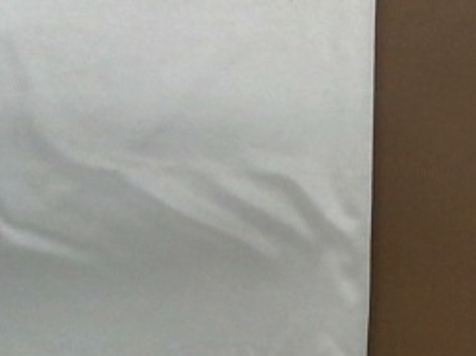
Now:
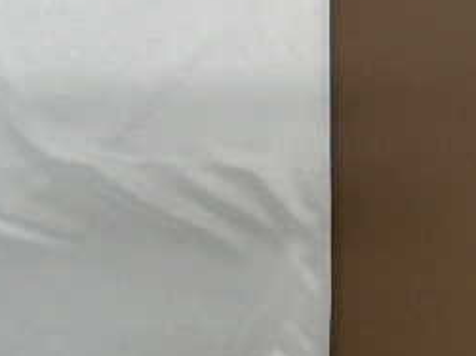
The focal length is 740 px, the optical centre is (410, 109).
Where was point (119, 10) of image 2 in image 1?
[152, 6]
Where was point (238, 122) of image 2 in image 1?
[276, 125]
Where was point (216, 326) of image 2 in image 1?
[245, 341]
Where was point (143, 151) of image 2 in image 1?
[173, 155]
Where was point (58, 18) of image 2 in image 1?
[86, 13]
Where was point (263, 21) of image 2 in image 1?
[305, 20]
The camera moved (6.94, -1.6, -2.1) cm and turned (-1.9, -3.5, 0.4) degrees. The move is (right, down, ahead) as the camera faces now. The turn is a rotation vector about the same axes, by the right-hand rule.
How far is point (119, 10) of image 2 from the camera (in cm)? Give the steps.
In image 1: (152, 6)
Lens distortion: small
With the camera's turn undone = (152, 6) rotated by (1.9, 3.5, -0.4) degrees = (200, -15)
Shift in x = 200 - 119 = 81 px
Pixels from centre = 200 - 410 = -210 px
Depth = (focal length · move right - pixels from centre · move ahead) / shift = (740 · 6.94 - (-210) · (-2.1)) / 81 = (5135.6 - 441) / 81 = 4694.6 / 81 = 58.0 cm
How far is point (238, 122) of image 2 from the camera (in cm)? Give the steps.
In image 1: (276, 125)
Lens distortion: small
With the camera's turn undone = (276, 125) rotated by (1.9, 3.5, -0.4) degrees = (322, 101)
Shift in x = 322 - 238 = 84 px
Pixels from centre = 322 - 410 = -88 px
Depth = (focal length · move right - pixels from centre · move ahead) / shift = (740 · 6.94 - (-88) · (-2.1)) / 84 = (5135.6 - 184.8) / 84 = 4950.8 / 84 = 58.9 cm
